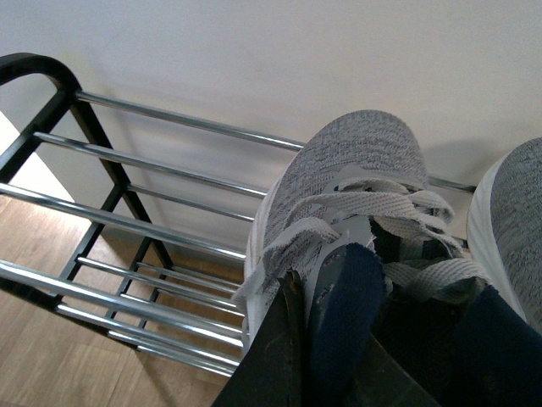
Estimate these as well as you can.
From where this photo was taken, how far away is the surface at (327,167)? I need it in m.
Depth: 0.146 meters.
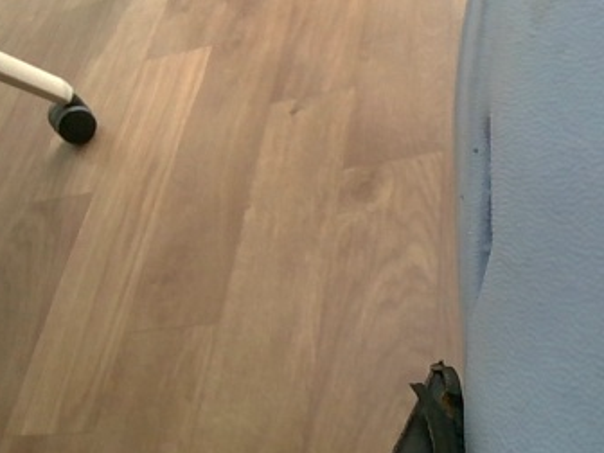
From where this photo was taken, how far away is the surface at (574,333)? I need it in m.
Depth: 0.066 meters.
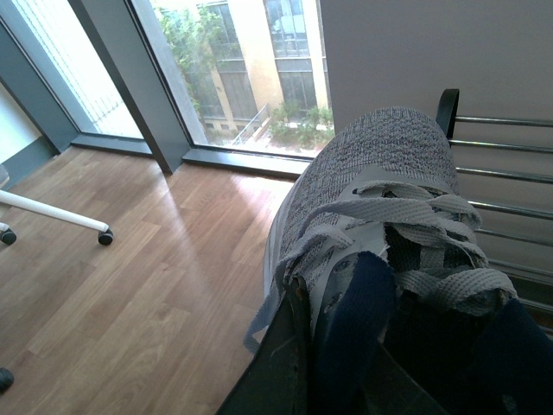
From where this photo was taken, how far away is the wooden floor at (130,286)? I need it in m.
Depth: 1.037 meters.
